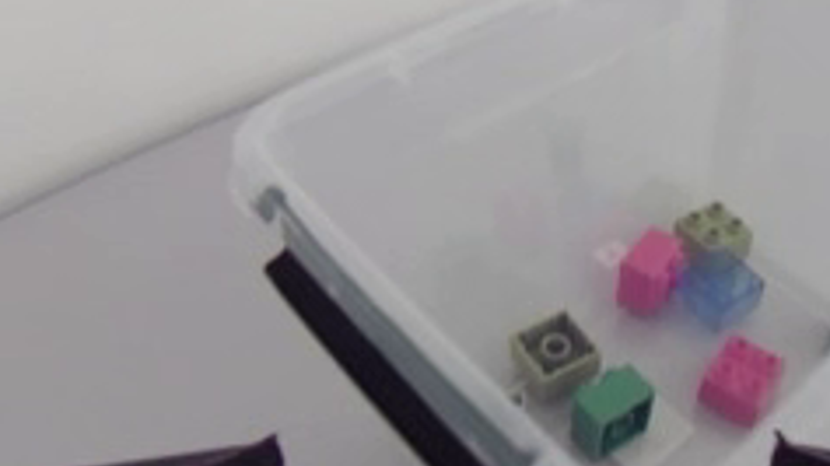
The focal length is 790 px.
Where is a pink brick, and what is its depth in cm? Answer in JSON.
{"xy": [653, 257], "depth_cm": 39.8}
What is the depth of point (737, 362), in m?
0.36
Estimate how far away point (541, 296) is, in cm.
38.9
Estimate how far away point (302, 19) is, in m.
0.55
